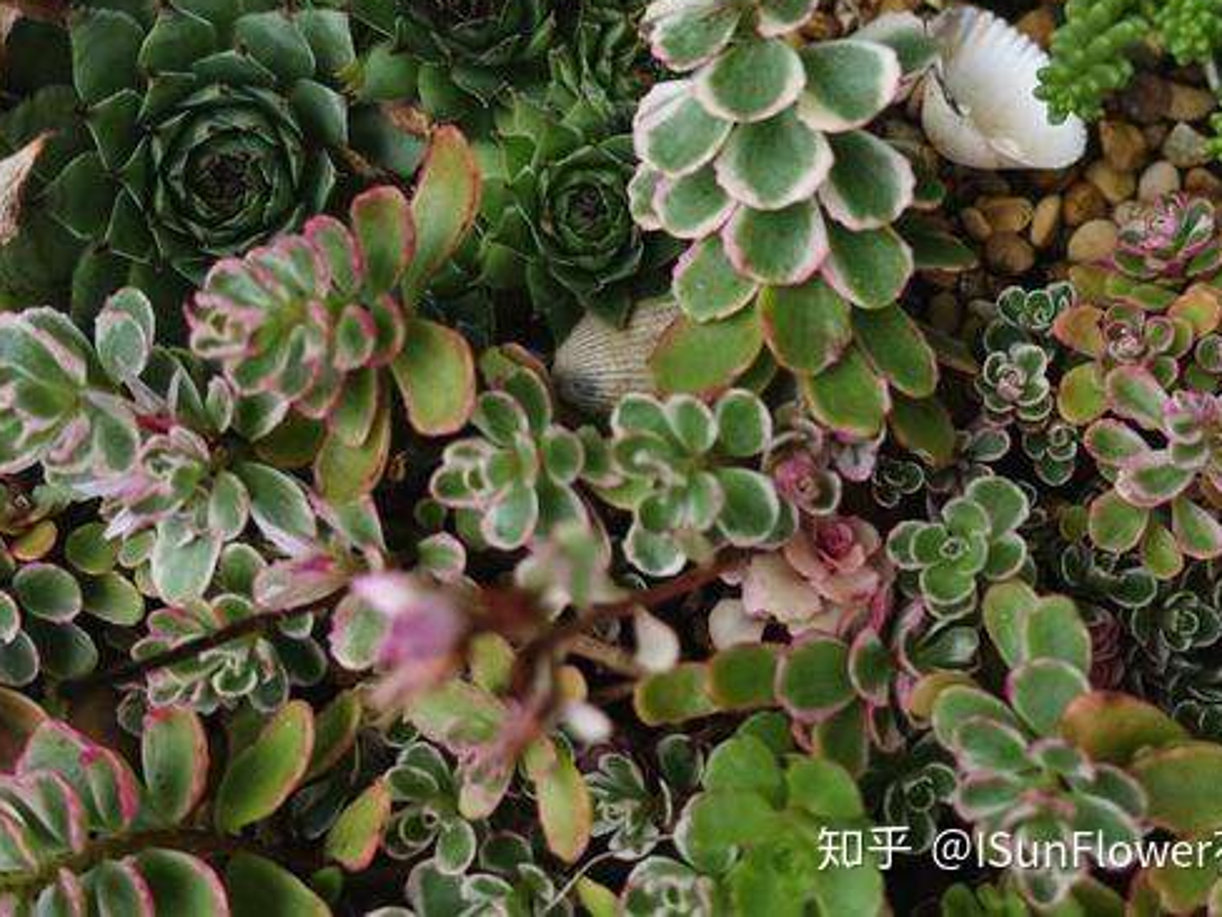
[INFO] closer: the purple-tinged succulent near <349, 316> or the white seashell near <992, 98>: The purple-tinged succulent
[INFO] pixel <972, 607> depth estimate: 13.1 in
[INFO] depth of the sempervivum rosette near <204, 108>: 13.9 in
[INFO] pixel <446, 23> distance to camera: 14.4 in
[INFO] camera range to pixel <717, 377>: 13.0 in
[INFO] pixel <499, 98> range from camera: 14.7 in
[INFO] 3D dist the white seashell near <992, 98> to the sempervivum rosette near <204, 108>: 5.7 in
